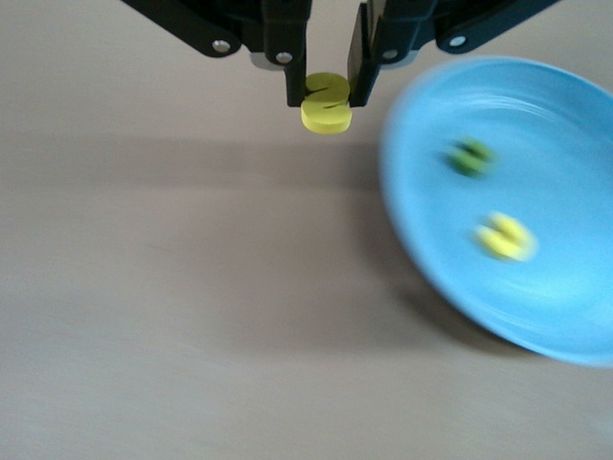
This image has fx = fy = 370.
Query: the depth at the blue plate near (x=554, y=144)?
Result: 0.251 meters.
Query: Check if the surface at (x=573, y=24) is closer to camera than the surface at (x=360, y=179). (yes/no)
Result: No.
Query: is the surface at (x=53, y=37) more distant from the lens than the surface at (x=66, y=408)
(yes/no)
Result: Yes.
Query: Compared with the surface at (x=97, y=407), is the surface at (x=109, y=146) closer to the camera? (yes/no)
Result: No.
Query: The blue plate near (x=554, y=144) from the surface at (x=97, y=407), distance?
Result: 0.312 meters.
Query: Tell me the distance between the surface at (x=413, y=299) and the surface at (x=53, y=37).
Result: 0.283 meters.
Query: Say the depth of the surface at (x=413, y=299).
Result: 0.206 meters.
